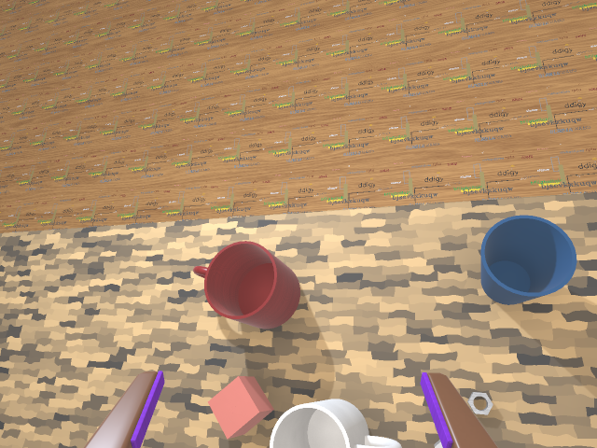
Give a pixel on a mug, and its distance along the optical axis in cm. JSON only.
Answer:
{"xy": [325, 428], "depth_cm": 42.1}

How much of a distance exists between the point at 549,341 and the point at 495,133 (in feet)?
3.38

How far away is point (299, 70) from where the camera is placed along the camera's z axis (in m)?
1.60

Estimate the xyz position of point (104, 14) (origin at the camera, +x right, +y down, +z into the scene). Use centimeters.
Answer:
(-106.2, -114.4, 216.0)

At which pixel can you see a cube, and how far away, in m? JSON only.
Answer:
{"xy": [240, 406], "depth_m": 0.417}

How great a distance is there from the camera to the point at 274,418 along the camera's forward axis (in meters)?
0.44

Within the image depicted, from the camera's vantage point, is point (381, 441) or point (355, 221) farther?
point (355, 221)

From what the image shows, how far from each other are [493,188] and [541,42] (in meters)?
0.56

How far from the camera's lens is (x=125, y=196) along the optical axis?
5.359ft

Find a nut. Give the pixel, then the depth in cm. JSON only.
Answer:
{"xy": [487, 399], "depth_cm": 38.3}

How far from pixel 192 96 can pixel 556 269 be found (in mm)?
1651

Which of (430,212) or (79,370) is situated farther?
(79,370)

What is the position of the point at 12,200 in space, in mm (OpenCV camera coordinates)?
(-1326, -110, 1834)

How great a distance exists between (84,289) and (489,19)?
60.83 inches

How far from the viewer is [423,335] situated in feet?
1.41

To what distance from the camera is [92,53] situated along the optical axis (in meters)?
2.06

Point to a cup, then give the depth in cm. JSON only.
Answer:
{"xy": [525, 259], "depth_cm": 40.6}

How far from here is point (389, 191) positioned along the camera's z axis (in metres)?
1.29

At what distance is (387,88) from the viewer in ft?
4.73

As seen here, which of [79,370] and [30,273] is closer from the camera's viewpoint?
[79,370]

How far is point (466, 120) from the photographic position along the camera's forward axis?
1304mm
